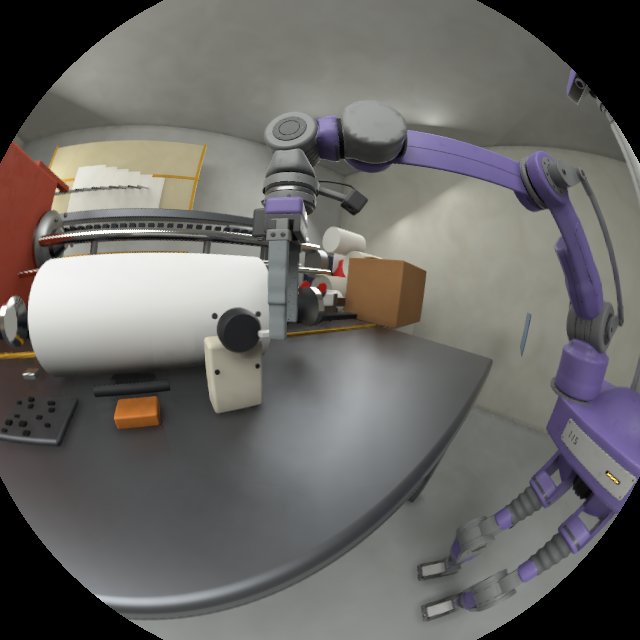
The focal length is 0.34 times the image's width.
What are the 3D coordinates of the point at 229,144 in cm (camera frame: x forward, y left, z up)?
(165.7, 99.8, 193.5)

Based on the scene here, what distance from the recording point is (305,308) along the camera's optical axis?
59.4 cm

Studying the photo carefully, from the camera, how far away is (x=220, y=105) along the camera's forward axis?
3.549ft

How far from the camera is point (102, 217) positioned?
0.68m

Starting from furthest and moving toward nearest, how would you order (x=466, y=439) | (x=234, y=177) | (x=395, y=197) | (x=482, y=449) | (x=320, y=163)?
(x=320, y=163) > (x=395, y=197) > (x=234, y=177) > (x=466, y=439) > (x=482, y=449)

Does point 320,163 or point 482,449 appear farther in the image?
point 320,163

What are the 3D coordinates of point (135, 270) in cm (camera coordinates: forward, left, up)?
(25.2, 30.1, 8.1)

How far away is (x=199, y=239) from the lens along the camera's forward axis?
0.77 meters

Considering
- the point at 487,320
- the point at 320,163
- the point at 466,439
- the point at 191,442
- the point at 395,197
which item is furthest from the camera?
the point at 320,163

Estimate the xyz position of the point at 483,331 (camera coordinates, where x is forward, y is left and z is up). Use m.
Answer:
(1.531, -1.463, -0.103)

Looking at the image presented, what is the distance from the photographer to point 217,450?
20.3 centimetres

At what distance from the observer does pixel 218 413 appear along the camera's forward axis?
0.27 metres

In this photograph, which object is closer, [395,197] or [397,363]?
[397,363]

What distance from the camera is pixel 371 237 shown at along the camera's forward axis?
8.115 ft

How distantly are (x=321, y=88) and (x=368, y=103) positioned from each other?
1.77m

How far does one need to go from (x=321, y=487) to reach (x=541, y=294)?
205.3 cm

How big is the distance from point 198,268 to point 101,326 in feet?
0.65

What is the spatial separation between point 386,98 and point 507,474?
2.85 m

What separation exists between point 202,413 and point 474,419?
2.00 metres

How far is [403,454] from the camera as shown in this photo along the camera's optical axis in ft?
0.73

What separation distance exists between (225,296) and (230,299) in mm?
10

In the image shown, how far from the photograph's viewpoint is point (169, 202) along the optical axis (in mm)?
1254

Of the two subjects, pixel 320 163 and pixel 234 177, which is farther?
pixel 320 163
